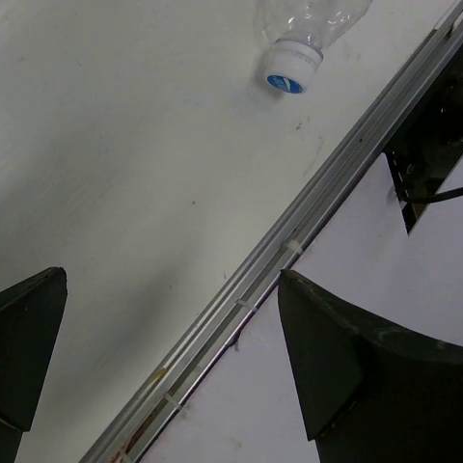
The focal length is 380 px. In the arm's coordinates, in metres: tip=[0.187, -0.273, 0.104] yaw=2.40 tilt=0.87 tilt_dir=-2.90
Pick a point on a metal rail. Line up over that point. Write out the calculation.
Metal rail: at (155, 404)
Spot straight below the gripper: (91, 238)
Error right in the image ≈ 0.044 m
Error up in the image ≈ -0.129 m
Image right, in the arm's axes = (cos(yaw), sin(yaw)) = (cos(2.40), sin(2.40)) = (-0.737, 0.675)
Image up, in the arm's axes = (-sin(yaw), cos(yaw)) = (-0.675, -0.737)
Move = error right × image right + error up × image up = 0.044 × (-0.737, 0.675) + (-0.129) × (-0.675, -0.737) = (0.055, 0.125) m
Goal = tip + move = (0.187, -0.273) + (0.055, 0.125) = (0.242, -0.148) m
Distance to move = √(0.055² + 0.125²) = 0.137 m
Lined up to begin with (within 0.02 m)? 0.137 ≥ 0.02, so no
